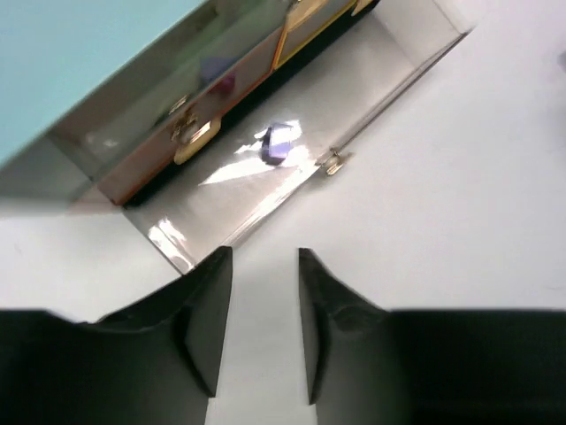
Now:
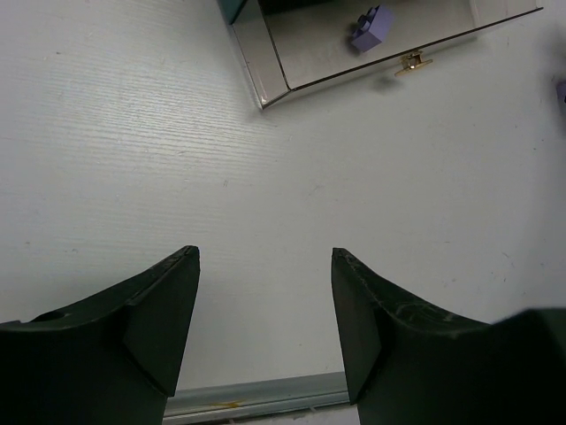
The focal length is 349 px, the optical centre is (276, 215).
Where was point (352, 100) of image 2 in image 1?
[295, 211]
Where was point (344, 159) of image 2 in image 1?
hidden
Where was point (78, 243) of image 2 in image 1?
out of view
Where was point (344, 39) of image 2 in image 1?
[263, 155]
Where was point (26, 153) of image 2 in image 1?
hidden
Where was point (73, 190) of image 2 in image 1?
hidden
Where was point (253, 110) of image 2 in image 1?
hidden
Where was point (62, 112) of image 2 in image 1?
hidden
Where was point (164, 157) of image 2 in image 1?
hidden
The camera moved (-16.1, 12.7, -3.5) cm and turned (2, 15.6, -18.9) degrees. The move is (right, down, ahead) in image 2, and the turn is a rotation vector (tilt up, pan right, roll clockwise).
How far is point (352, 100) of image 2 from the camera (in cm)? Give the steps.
In image 1: (295, 211)
Lens distortion: small
Without the rotation = (295, 211) rotated by (-2, -15.6, 18.9) degrees = (199, 214)
Disparity in x = 199 − 352 = -153 px
Pixels from centre = 199 − 276 = -77 px
Depth = (focal length × move right − pixels from centre × move ahead) ÷ disparity = (349 × (-16.1) − (-77) × (-3.5)) ÷ (-153) = (-5618.9 − 269.5) ÷ (-153) = -5888.4 ÷ (-153) = 38.5 cm
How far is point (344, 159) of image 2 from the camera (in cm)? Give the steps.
In image 1: hidden, so can't triangulate
Depth ≈ 38.4 cm
